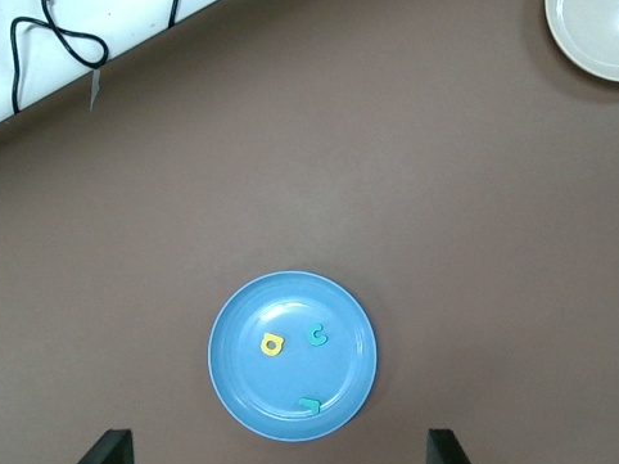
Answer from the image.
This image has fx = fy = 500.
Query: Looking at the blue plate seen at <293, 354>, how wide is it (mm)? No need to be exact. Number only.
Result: 196
